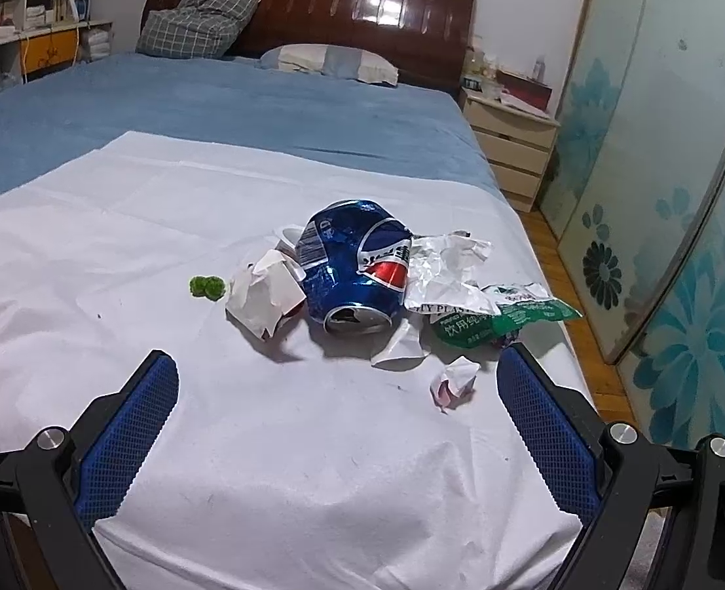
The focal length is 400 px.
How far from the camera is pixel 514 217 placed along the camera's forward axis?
71.7cm

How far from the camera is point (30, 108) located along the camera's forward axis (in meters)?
0.786

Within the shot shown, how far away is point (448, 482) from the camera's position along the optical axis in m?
0.240

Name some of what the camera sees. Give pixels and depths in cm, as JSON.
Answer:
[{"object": "small green scrap", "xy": [208, 287], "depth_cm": 35.8}, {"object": "small paper wad", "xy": [454, 380], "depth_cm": 30.9}, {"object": "silver foil bag", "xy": [444, 267], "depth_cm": 35.8}, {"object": "blue bedspread", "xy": [205, 113], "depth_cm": 89.2}, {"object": "green label", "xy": [506, 316], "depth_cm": 34.3}, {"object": "crumpled white wrapper", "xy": [267, 294], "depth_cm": 30.8}]

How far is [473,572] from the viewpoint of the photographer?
19.0 centimetres

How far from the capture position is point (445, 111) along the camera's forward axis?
4.360 feet

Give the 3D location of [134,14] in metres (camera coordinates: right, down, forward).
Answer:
(-1.381, -1.676, 1.728)

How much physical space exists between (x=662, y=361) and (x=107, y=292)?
1268mm

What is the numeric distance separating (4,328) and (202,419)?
0.199 meters

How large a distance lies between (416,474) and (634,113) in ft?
5.091

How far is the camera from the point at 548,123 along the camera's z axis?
65.70 inches

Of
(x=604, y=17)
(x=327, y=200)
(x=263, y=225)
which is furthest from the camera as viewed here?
(x=604, y=17)

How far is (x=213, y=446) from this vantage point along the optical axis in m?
0.232

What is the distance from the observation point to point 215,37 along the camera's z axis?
4.893ft

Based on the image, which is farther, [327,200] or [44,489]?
[327,200]

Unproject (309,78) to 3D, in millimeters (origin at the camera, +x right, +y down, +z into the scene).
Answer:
(-204, -855, 1434)

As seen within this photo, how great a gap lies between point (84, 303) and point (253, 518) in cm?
25.2

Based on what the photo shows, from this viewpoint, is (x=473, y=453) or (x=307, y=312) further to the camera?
(x=307, y=312)
